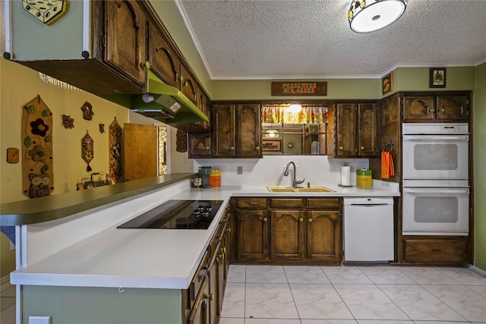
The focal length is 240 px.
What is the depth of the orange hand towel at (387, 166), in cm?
295.9
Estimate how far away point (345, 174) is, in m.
3.40
